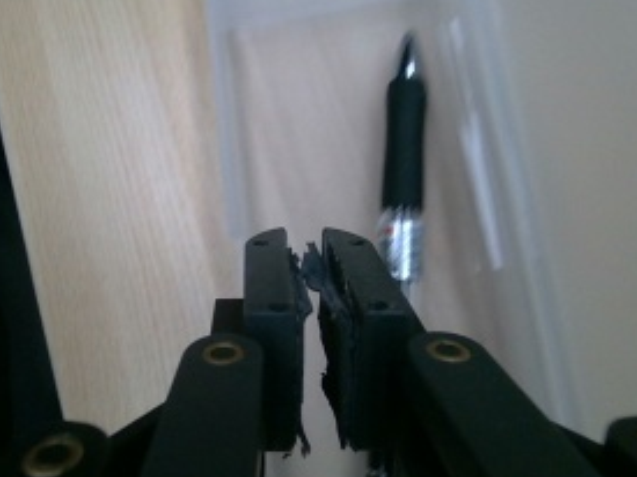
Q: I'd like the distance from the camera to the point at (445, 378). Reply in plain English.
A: Depth: 2.7 inches.
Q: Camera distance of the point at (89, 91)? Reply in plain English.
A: Maybe 6.4 inches.
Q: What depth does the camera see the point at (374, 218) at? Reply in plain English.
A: Its depth is about 6.0 inches.
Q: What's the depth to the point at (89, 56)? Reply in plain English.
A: Looks like 6.4 inches.
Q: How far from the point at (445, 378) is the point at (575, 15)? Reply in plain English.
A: Estimated: 5.6 inches.
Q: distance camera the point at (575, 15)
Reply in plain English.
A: Roughly 6.3 inches from the viewpoint.
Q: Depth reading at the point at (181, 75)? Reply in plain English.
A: Around 6.4 inches.
